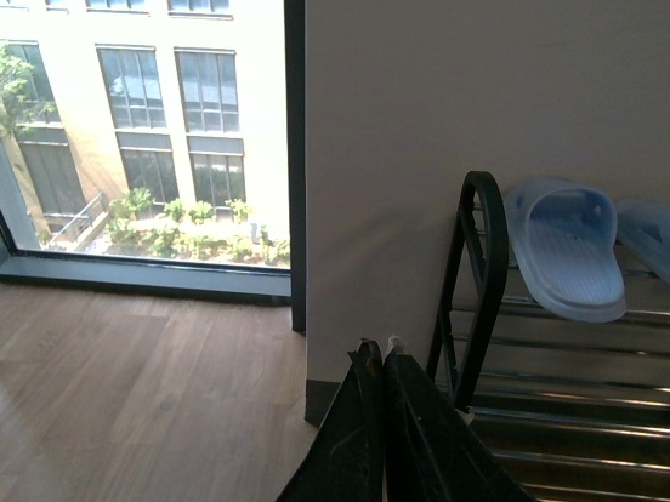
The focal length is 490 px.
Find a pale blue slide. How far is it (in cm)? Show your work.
Pixel: (562, 221)
Edges: (516, 255), (611, 245)
Apparent size = √((611 − 516)² + (255 − 245)²) = 96 px
Physical size ≈ 9.5 cm
Depth = focal length × physical size ÷ apparent size = 490 × 9.5 ÷ 96 = 48.5 cm
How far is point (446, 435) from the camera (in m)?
0.070
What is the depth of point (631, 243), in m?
0.480
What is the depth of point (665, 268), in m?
0.433
